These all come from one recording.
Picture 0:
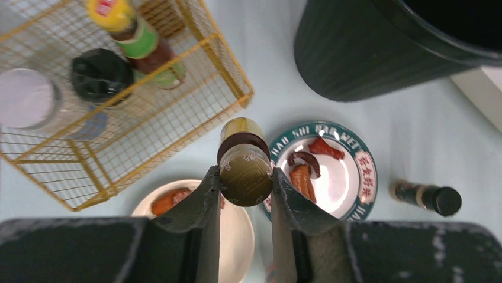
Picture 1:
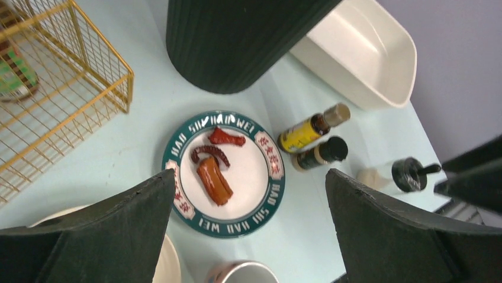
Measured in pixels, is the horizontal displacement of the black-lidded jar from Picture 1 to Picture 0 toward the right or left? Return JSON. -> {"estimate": "right"}
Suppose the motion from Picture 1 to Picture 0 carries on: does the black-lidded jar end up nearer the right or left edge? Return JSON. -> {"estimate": "right"}
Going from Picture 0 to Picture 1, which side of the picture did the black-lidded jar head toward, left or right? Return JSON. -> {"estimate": "left"}
